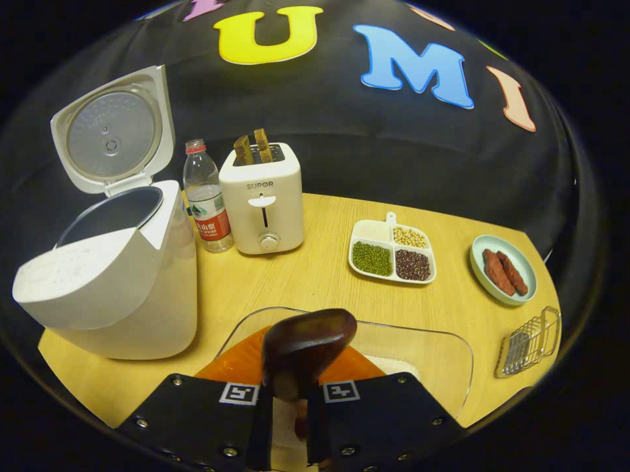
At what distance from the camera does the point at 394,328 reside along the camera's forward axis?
0.795ft

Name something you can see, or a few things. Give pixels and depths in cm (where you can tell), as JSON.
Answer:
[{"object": "white toaster", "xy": [261, 204], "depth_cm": 27.0}, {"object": "single water bottle", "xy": [205, 194]}, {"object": "wooden spoon", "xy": [305, 347], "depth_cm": 5.9}, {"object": "clear glass dish", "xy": [445, 354]}, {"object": "wooden table", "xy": [320, 275], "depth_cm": 32.2}, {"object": "rice cooker", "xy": [126, 282]}]

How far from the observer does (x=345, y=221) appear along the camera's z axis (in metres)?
0.45

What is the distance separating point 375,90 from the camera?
1.321 ft

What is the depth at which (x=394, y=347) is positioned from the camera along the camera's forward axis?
8.56 inches

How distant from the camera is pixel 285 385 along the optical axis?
0.07m

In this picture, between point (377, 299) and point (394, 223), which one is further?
point (394, 223)

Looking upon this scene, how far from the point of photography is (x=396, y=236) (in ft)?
1.30

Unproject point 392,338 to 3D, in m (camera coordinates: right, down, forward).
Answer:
(0.104, 0.147, 0.228)

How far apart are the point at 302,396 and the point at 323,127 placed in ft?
1.91

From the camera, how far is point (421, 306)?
271 millimetres

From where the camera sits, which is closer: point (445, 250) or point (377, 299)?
point (377, 299)

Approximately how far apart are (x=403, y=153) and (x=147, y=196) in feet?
1.96

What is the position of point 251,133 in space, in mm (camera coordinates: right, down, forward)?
(-165, -324, 499)

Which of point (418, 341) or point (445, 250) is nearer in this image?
point (418, 341)

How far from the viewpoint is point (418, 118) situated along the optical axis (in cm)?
43.4

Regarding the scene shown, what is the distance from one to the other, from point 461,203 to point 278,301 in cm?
63.1

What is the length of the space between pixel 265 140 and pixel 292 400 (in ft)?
1.22
